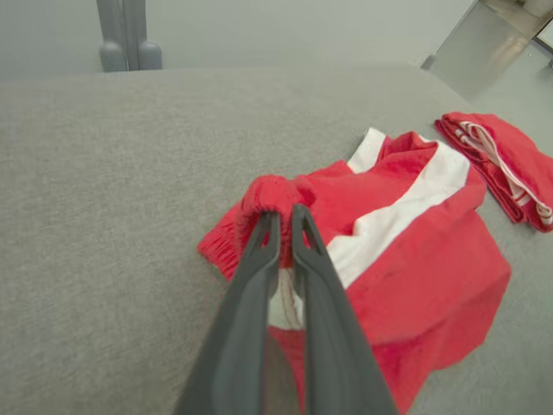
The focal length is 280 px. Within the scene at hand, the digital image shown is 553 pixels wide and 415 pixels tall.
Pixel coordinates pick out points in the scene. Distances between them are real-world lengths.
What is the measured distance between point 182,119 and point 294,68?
198mm

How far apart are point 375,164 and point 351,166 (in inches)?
0.86

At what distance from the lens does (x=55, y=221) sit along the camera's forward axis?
0.571ft

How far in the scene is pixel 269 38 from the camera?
2.083 ft

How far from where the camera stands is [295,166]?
0.258m

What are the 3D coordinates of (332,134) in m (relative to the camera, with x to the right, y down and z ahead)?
(0.062, -0.081, 0.306)

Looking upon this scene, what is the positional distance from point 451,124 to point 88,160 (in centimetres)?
41.5

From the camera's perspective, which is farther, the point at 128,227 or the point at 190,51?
the point at 190,51

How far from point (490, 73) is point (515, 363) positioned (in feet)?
8.213

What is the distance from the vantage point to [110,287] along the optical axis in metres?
0.164

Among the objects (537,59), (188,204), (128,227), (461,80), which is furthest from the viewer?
(537,59)

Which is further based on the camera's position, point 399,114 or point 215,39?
point 215,39

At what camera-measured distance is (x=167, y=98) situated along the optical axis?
270 mm

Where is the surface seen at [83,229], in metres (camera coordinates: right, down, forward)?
(-0.122, 0.014, 0.177)

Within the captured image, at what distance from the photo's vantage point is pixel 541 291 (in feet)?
0.937

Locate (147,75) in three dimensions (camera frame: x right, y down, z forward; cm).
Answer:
(-13.5, -13.9, 28.6)

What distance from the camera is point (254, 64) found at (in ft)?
2.213

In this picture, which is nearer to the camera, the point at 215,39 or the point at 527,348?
the point at 527,348

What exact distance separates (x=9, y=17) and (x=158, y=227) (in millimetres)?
487

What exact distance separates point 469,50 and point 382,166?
2.674 m

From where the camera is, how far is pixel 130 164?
8.34 inches

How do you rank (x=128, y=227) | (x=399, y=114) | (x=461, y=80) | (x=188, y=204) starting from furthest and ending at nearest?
(x=461, y=80) > (x=399, y=114) > (x=188, y=204) > (x=128, y=227)

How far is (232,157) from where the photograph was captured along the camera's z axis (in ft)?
0.802
